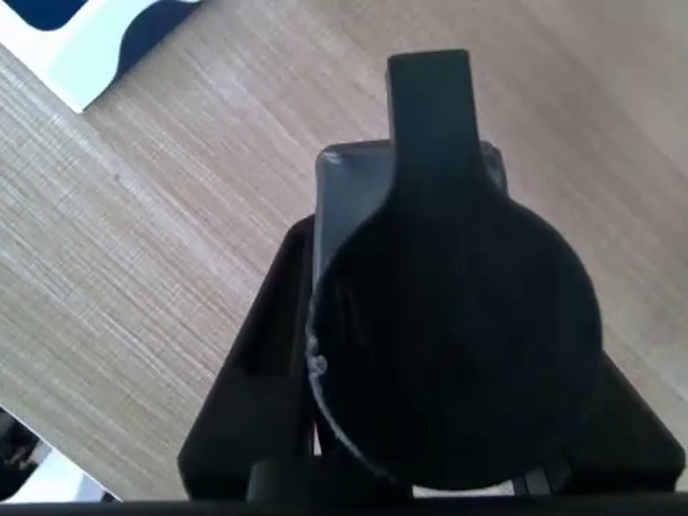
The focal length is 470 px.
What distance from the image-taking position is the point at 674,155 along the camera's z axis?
0.962ft

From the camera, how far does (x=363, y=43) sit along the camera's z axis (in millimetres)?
266

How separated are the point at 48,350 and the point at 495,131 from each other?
274 millimetres

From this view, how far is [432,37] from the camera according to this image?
0.271m

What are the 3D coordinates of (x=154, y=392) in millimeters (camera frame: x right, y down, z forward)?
(-100, 71, 248)

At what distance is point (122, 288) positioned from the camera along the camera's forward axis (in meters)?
0.246

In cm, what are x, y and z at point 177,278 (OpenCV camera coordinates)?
(-8.8, 1.1, 25.0)

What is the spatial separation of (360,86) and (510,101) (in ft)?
0.301

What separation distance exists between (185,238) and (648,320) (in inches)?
11.15

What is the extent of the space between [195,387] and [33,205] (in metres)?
0.125

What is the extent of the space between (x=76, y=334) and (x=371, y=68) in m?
0.215

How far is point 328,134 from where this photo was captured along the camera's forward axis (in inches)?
10.33

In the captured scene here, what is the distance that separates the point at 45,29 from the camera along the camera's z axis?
196mm

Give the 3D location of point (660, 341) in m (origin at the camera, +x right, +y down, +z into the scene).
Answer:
(0.200, 0.053, 0.291)

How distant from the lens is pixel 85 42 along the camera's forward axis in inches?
8.27

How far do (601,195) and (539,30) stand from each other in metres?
0.108

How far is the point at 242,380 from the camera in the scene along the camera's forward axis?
0.080 metres

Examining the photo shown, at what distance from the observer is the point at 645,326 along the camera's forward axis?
28.9cm
